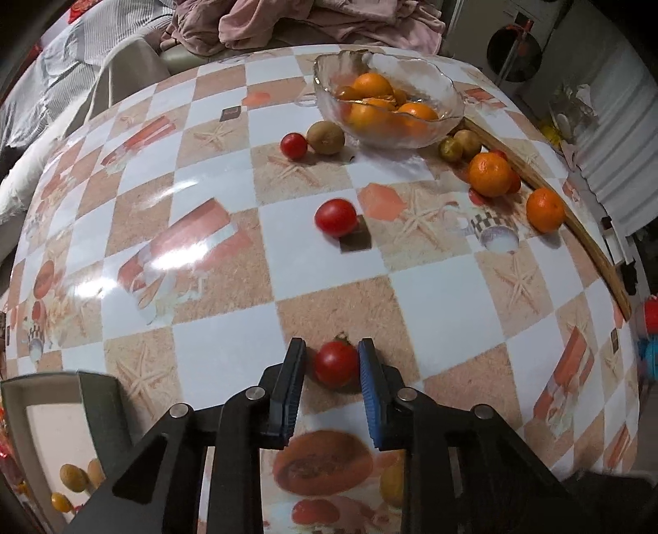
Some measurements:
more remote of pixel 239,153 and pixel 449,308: pixel 239,153
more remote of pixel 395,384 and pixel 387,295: pixel 387,295
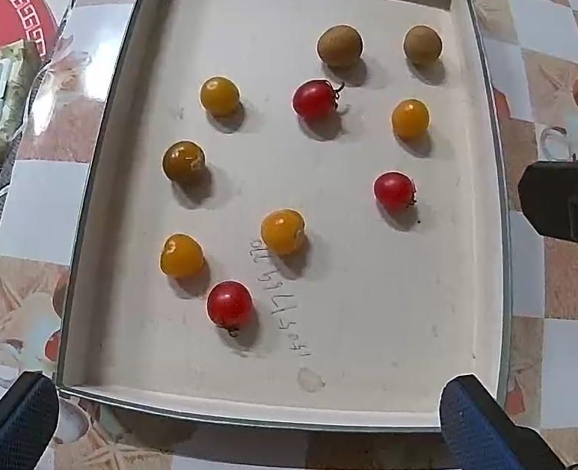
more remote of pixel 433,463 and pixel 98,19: pixel 98,19
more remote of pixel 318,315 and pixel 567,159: pixel 567,159
